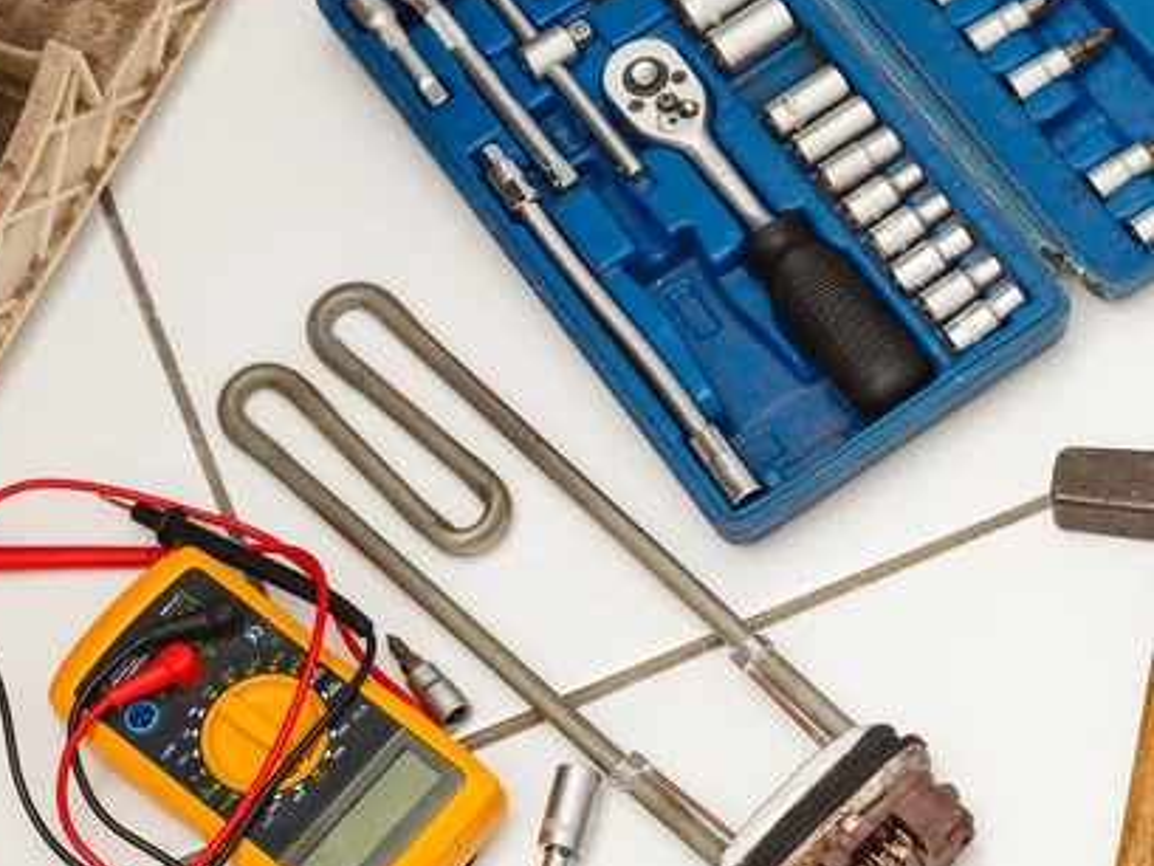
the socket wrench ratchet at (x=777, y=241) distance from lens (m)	1.022
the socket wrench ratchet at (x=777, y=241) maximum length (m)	0.149
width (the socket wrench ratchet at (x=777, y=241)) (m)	0.025
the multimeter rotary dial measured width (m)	0.042
